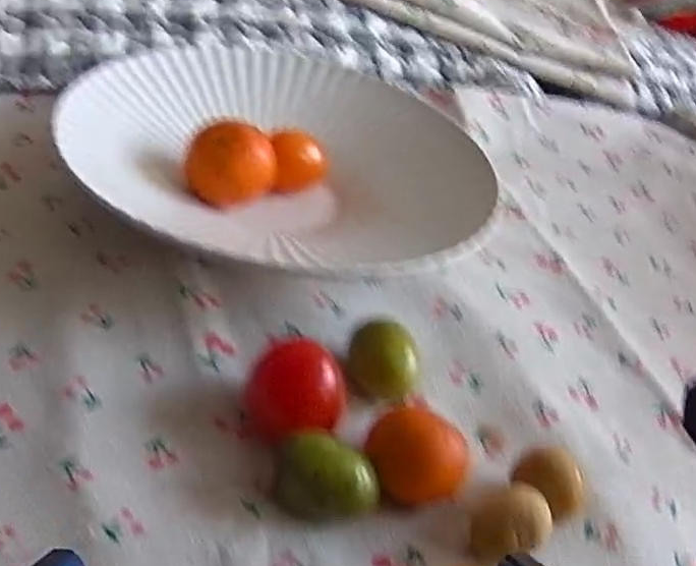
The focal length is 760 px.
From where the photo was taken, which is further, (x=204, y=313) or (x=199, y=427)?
(x=204, y=313)

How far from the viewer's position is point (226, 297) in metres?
0.316

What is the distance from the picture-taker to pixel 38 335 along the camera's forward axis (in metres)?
0.272

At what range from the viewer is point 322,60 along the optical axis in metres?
0.441

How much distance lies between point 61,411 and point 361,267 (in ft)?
0.397

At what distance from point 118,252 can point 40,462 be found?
0.113m

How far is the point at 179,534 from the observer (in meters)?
0.220

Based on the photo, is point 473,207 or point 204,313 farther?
point 473,207

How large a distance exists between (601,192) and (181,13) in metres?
0.292

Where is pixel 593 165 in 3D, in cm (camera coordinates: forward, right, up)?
(50.0, 16.8, 8.3)

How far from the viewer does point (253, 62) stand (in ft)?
1.414

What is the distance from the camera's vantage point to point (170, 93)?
39.6cm

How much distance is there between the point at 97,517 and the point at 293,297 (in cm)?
13.8

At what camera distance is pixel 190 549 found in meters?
0.217

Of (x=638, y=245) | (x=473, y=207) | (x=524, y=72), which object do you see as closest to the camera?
(x=473, y=207)

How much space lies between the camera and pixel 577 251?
1.371 feet

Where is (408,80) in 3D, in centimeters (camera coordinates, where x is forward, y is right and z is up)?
(50.6, 4.2, 13.8)

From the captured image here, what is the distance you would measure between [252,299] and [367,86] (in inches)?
6.92

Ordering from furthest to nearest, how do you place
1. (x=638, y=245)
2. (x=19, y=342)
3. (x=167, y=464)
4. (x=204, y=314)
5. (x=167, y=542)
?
(x=638, y=245)
(x=204, y=314)
(x=19, y=342)
(x=167, y=464)
(x=167, y=542)

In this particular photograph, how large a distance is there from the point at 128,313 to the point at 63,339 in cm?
3.0

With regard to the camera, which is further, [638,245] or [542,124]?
[542,124]

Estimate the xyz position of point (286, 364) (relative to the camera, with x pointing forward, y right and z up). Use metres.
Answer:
(0.254, -0.021, -0.027)

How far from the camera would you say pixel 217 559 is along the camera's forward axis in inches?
8.53
